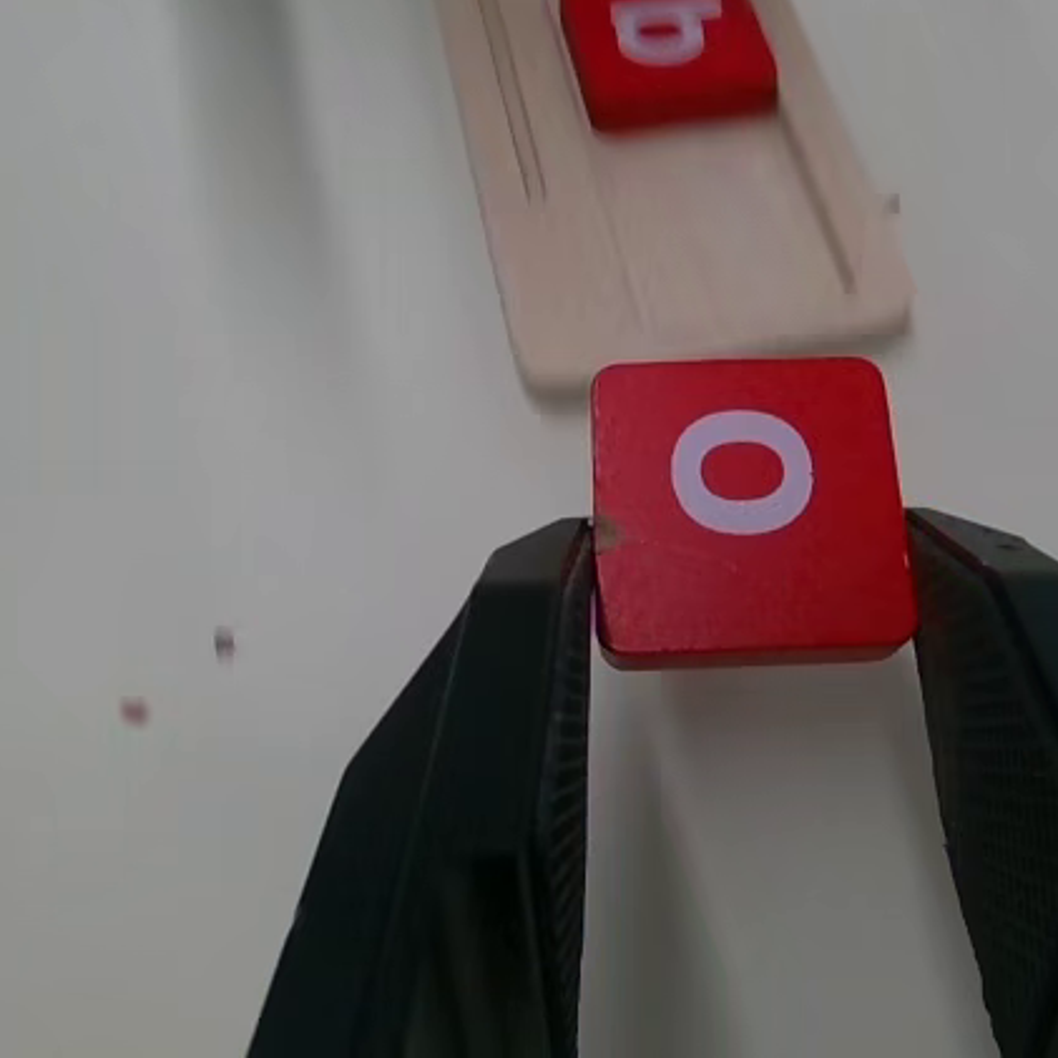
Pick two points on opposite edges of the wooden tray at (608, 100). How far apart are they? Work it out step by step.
True size ≈ 6.2 cm
Edge pixels: (467, 132), (813, 56)
Apparent size = √((813 − 467)² + (132 − 56)²) = 354 px
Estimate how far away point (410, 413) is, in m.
0.142
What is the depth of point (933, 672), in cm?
9.4
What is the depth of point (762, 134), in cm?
16.4
